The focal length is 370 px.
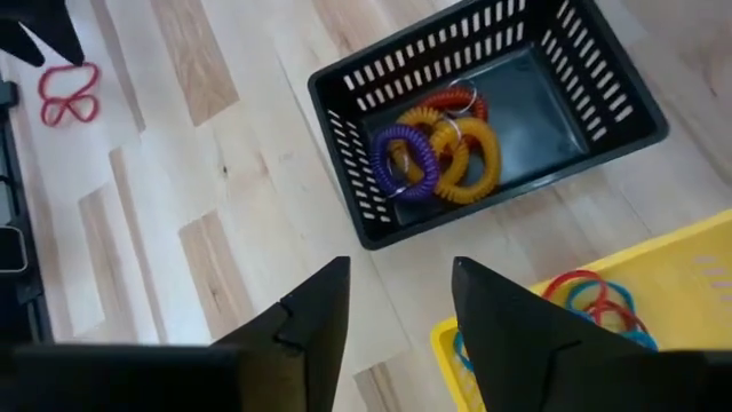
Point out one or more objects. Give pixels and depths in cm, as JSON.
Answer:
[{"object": "black bin", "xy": [595, 115], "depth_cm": 20.9}, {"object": "yellow bin", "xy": [686, 258], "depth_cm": 19.8}]

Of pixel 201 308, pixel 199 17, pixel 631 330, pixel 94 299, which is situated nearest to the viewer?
pixel 631 330

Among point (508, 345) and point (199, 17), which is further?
point (199, 17)

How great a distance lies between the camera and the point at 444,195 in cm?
22.7

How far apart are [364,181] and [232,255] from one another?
0.401 feet

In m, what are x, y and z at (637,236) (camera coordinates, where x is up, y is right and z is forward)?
(-0.017, 0.156, 0.212)

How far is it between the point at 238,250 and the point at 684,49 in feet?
1.047

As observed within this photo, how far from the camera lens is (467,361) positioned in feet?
0.613

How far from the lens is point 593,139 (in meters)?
0.217

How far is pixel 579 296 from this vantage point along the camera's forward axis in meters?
0.210

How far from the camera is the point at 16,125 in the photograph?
366 millimetres

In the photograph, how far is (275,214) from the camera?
27.5 centimetres

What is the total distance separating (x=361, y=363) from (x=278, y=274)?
0.277 ft

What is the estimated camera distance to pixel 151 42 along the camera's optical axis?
0.338m

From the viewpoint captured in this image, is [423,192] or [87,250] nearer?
[423,192]

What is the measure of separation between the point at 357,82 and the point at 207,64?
0.529 ft

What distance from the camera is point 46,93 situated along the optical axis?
36.3cm

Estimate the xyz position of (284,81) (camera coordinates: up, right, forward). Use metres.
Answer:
(0.099, -0.065, 0.293)
